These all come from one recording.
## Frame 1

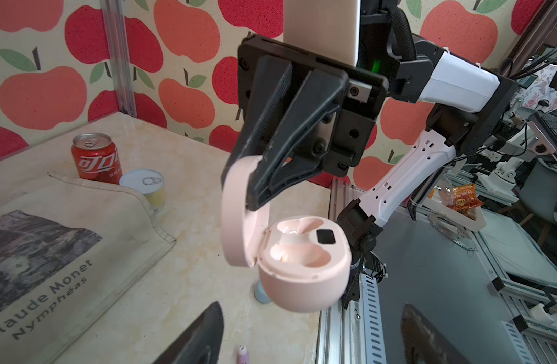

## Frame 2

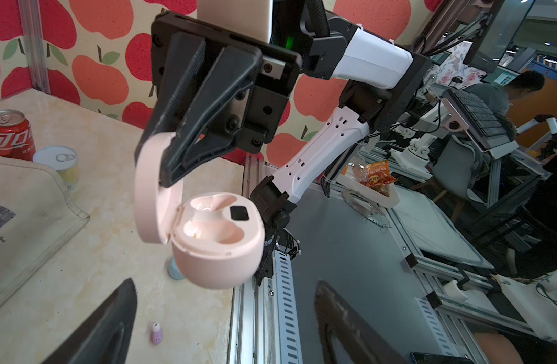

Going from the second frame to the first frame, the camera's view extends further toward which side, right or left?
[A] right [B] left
[B]

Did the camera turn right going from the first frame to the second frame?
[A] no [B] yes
[B]

